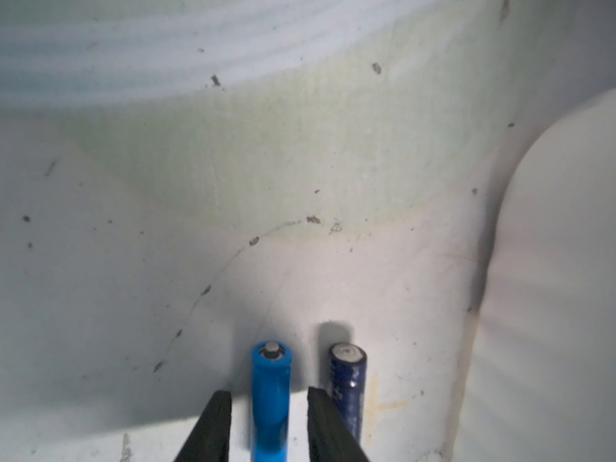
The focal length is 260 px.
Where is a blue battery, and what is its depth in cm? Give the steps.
Position in the image: (270, 356)
Edges: (251, 401), (289, 401)
Apparent span = 289 - 251 = 38 px
Physical span ≈ 1.3 cm
Depth = focal length * physical span / apparent span = 260 * 1.3 / 38 = 8.9 cm
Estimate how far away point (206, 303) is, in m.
0.09
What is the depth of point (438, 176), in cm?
9.1
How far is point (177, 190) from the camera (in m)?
0.08
